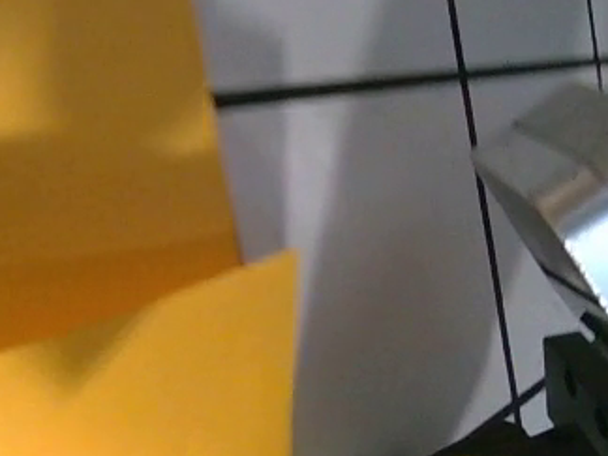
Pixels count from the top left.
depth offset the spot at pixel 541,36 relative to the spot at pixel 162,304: 13.6 centimetres
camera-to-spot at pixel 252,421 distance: 13.8 centimetres
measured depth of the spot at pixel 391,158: 19.1 centimetres
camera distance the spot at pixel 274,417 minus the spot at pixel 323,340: -2.3 centimetres
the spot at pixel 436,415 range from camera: 19.7 centimetres
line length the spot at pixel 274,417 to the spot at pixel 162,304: 3.7 centimetres
